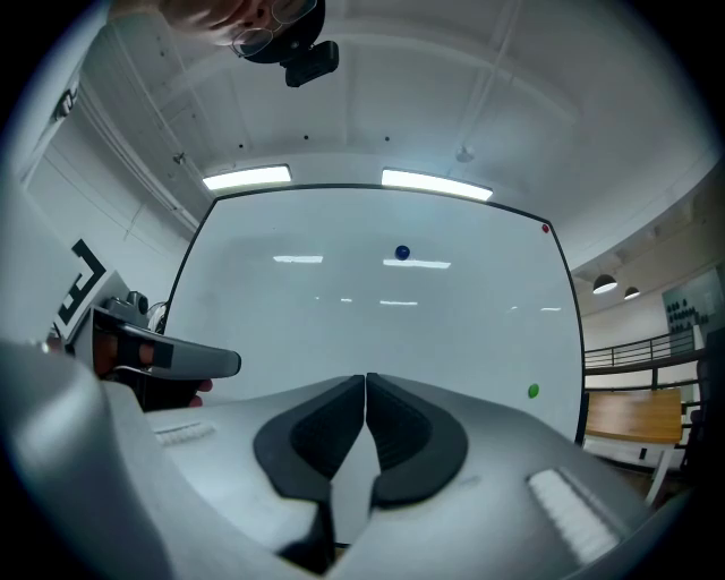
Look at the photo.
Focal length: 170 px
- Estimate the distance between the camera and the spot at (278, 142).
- 185.2 cm.
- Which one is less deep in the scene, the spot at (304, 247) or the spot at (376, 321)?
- The spot at (376, 321).
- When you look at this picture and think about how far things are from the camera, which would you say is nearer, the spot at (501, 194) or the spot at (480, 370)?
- The spot at (480, 370).
